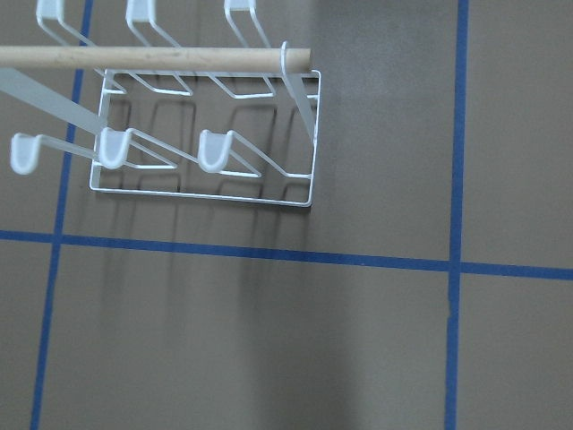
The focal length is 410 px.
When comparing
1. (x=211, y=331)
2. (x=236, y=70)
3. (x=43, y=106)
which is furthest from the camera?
(x=211, y=331)

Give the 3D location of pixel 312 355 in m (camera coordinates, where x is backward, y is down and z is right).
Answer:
(-0.382, 0.131, 0.023)

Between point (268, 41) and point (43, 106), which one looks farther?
point (268, 41)

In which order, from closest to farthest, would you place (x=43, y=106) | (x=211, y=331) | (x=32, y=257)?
(x=43, y=106) < (x=211, y=331) < (x=32, y=257)

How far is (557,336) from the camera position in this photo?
0.352 m

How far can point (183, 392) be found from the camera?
0.396 meters

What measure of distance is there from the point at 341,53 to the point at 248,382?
330 millimetres

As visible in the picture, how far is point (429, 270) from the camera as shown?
1.228 feet

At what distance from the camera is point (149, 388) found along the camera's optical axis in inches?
15.82

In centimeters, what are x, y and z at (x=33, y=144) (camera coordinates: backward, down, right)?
(-27.5, -4.6, -16.9)

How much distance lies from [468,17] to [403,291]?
267 mm

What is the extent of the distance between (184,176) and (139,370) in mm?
196

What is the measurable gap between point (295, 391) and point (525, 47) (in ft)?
1.259

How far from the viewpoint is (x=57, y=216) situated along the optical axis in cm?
43.7

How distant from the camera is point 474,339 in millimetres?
362

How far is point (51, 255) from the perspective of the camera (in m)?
0.434

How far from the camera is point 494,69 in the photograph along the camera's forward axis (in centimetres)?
38.5

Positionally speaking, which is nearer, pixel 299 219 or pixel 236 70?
pixel 236 70

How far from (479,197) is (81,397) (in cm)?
42.9

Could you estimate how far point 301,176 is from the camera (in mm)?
394

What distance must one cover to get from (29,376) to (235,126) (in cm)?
33.2

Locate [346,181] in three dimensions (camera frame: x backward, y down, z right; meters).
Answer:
(-0.394, -0.031, 0.056)

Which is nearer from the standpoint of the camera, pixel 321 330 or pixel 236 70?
pixel 236 70
